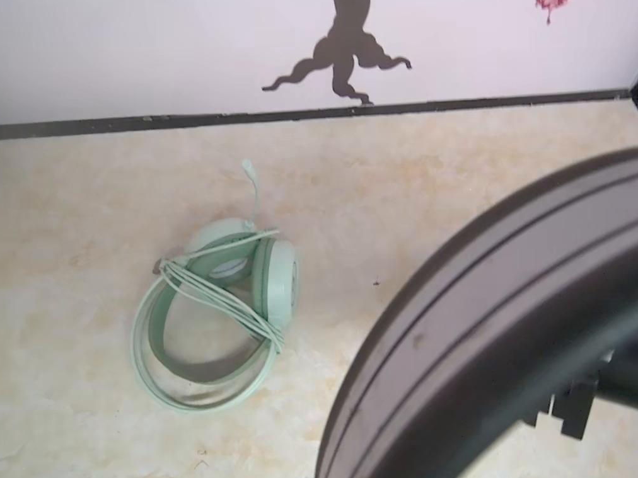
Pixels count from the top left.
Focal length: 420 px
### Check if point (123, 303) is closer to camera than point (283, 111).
yes

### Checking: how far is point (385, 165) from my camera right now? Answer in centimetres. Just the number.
68.8

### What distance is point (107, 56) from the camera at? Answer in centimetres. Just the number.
62.4

